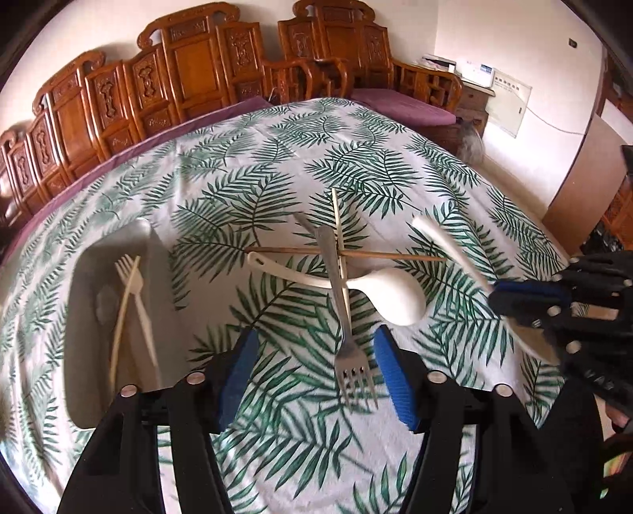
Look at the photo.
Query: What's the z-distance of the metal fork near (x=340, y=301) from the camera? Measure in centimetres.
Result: about 20.7 cm
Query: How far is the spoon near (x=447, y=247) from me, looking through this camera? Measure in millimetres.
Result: about 141 mm
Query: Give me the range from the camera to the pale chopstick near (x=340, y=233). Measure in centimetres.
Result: about 26.1 cm
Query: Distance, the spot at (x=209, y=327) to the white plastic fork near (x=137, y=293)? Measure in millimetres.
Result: about 102 mm
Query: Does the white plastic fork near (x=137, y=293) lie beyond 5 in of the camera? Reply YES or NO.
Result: YES
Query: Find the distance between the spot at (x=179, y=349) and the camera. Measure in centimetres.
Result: about 17.4 cm
